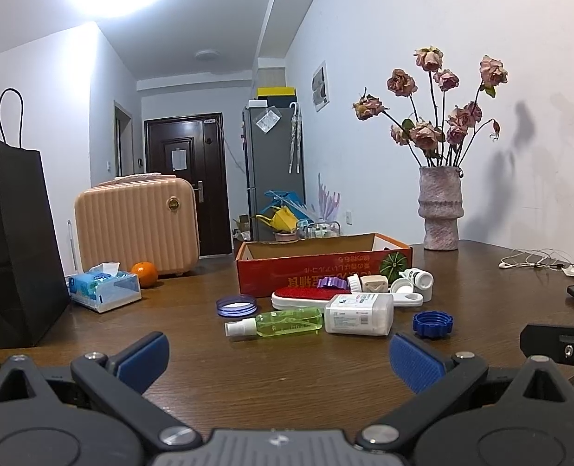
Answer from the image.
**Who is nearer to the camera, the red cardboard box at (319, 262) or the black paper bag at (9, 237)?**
black paper bag

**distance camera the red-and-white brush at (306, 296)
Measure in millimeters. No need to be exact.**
524

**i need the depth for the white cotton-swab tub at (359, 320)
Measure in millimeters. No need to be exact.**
418

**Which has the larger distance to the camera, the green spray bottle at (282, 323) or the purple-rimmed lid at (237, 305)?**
purple-rimmed lid

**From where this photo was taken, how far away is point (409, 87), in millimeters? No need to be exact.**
779

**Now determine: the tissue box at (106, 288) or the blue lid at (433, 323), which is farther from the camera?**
tissue box

